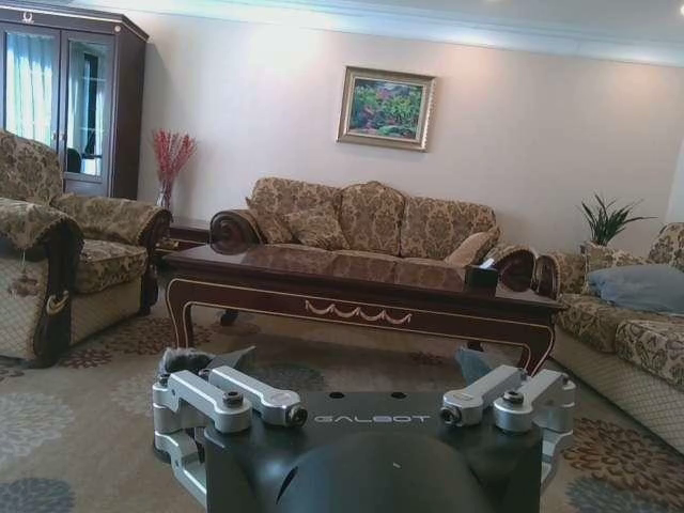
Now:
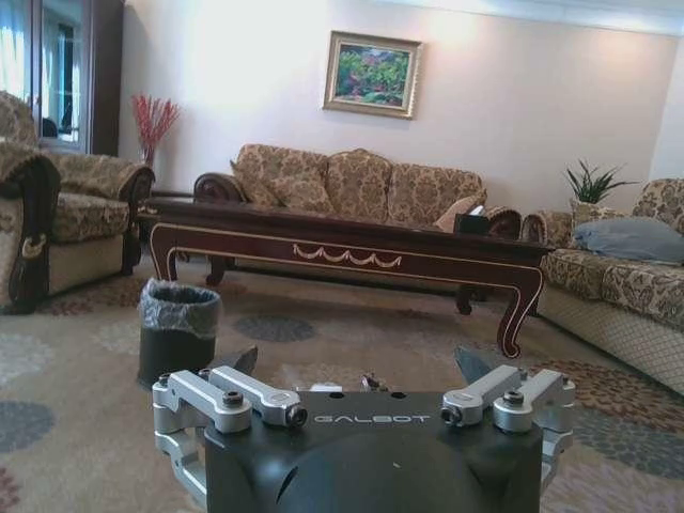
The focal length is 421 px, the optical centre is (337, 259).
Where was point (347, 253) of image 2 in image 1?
[358, 310]
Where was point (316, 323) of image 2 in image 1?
[327, 372]
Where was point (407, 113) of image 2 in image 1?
[421, 146]
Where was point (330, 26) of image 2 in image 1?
[345, 61]
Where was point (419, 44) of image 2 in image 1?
[433, 78]
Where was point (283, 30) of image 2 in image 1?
[299, 65]
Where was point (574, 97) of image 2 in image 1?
[589, 130]
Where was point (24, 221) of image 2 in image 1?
[48, 280]
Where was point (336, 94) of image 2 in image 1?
[350, 127]
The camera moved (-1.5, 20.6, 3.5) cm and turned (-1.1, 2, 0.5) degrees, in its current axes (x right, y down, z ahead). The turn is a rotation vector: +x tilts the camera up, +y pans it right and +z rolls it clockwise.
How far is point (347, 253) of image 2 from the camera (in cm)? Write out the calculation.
Match in image 1: (358, 310)
Lens distortion: small
Corrected for the turn = (358, 310) rotated by (1.1, -2, -0.5) degrees = (344, 302)
Disparity in y = 302 − 253 = 49 px
Pixels from centre = 302 − 259 = 43 px
Depth = (focal length × move down − pixels from centre × move ahead) ÷ disparity = (421 × 20.6 − 43 × 3.5) ÷ 49 = (8672.6 − 150.5) ÷ 49 = 8522.1 ÷ 49 = 173.9 cm
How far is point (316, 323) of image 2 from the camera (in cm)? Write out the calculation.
Match in image 1: (327, 372)
Lens distortion: small
Corrected for the turn = (327, 372) rotated by (1.1, -2, -0.5) degrees = (313, 364)
Disparity in y = 364 − 323 = 41 px
Pixels from centre = 364 − 259 = 105 px
Depth = (focal length × move down − pixels from centre × move ahead) ÷ disparity = (421 × 20.6 − 105 × 3.5) ÷ 41 = (8672.6 − 367.5) ÷ 41 = 8305.1 ÷ 41 = 202.6 cm
